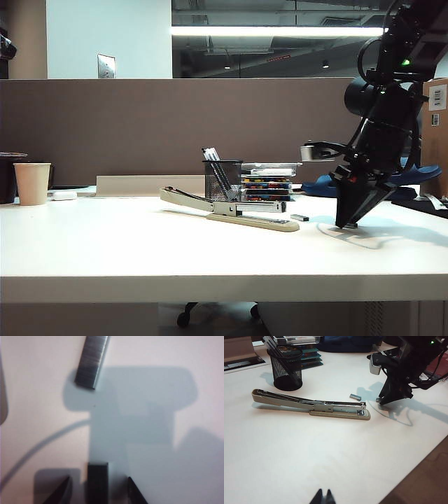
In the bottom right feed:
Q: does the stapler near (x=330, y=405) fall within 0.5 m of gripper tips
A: yes
